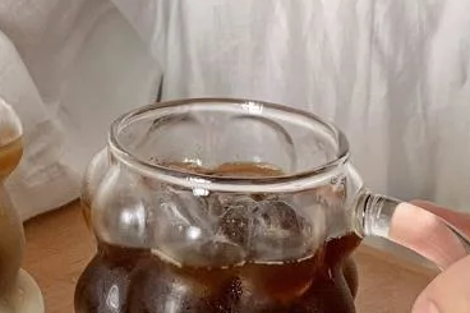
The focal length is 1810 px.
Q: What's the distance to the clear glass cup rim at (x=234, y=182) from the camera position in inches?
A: 21.4 inches.
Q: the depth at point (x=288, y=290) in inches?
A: 21.9 inches.
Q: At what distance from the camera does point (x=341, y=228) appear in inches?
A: 22.1 inches.
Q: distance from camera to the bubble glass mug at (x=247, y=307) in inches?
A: 21.8 inches.
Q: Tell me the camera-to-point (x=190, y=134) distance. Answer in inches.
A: 24.0 inches.
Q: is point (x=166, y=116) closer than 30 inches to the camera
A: Yes.
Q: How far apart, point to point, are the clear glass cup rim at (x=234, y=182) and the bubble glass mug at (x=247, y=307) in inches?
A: 1.6 inches.
